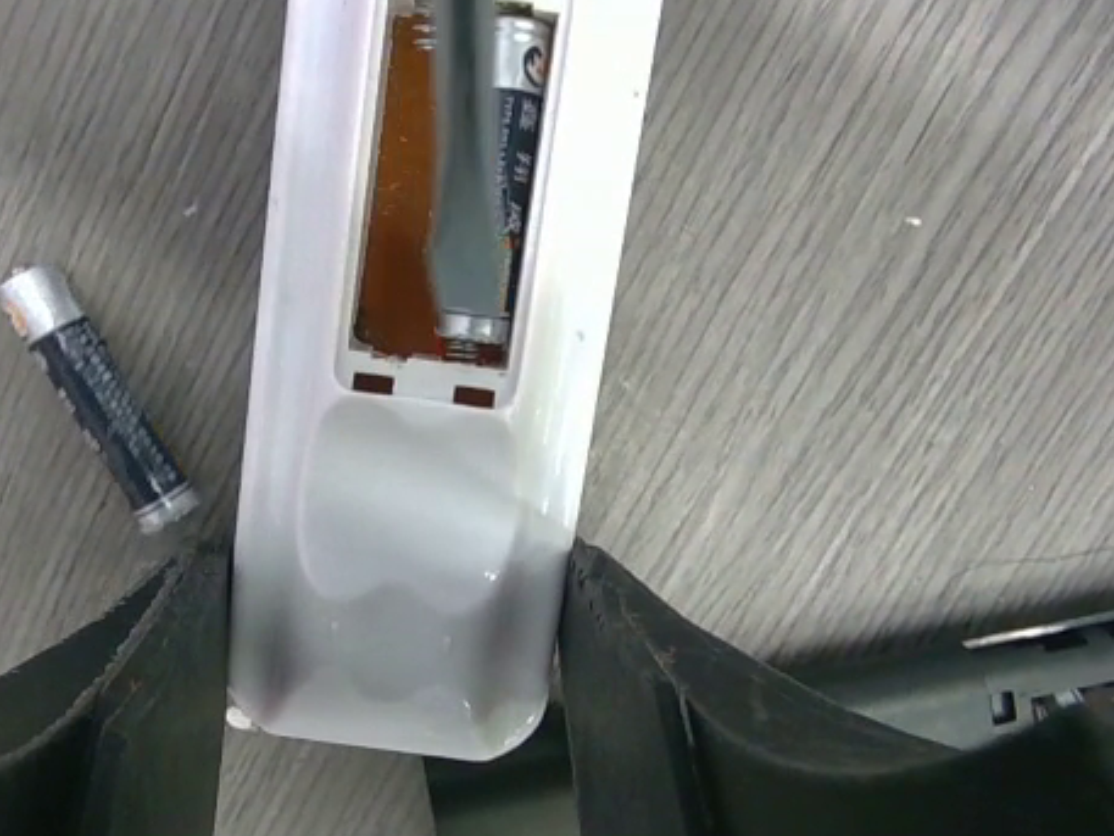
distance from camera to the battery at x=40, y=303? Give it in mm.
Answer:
I'd estimate 142 millimeters.
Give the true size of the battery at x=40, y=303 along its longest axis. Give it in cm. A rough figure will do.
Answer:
Somewhere around 4 centimeters.
